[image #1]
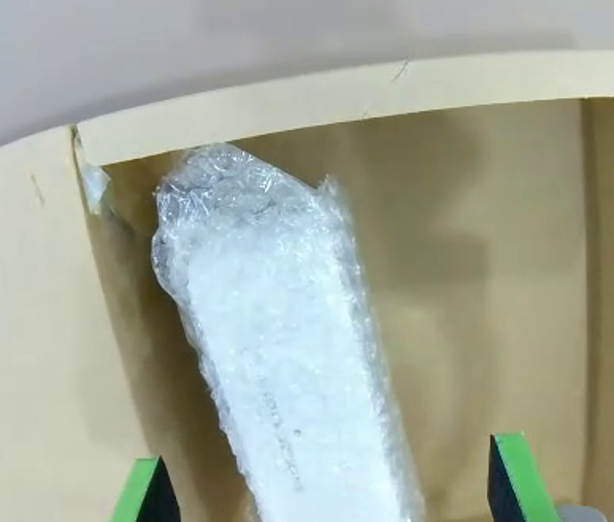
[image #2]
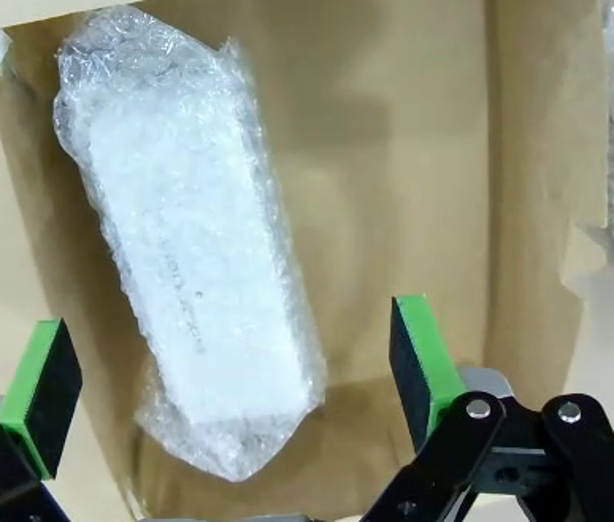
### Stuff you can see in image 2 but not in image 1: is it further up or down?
down

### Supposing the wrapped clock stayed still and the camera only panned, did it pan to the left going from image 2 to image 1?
yes

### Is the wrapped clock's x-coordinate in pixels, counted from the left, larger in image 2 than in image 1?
no

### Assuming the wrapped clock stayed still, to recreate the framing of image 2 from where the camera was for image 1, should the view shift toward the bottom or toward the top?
toward the bottom

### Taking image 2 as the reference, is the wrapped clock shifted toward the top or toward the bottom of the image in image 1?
toward the bottom

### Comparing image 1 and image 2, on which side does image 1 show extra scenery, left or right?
left

